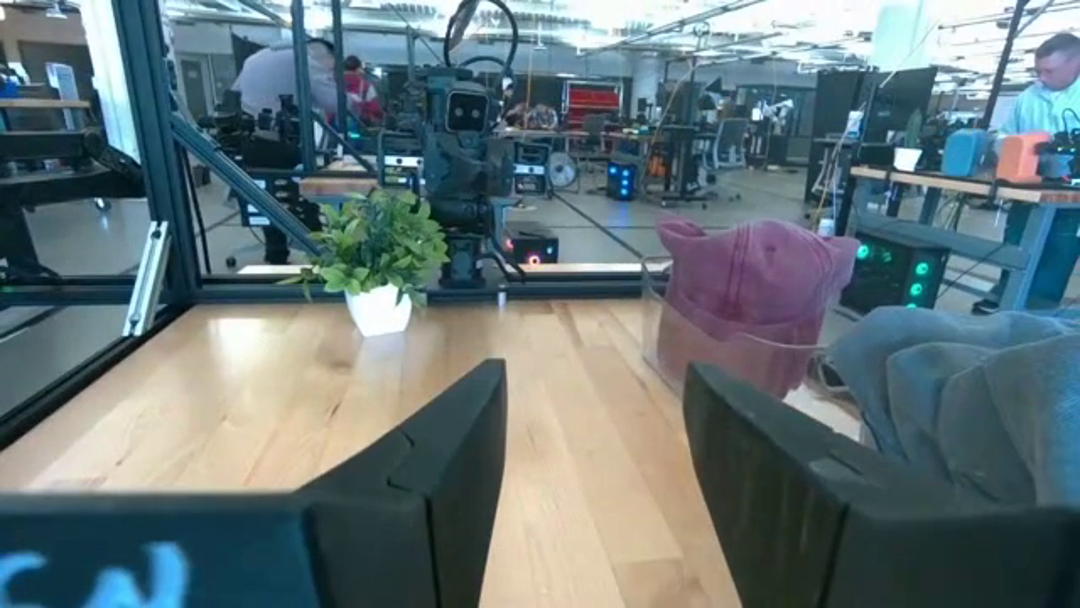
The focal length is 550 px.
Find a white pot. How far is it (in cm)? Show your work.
Location: (378, 311)
Edge pixels: (351, 315), (413, 305)
Span in pixels = √((413 − 351)² + (315 − 305)²) = 63 px
Actual span ≈ 6.7 cm
Distance = focal length × actual span ÷ span in pixels = 550 × 6.7 ÷ 63 = 58.5 cm
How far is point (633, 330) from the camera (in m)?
0.685
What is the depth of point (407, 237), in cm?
58.2
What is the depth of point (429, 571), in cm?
6.1
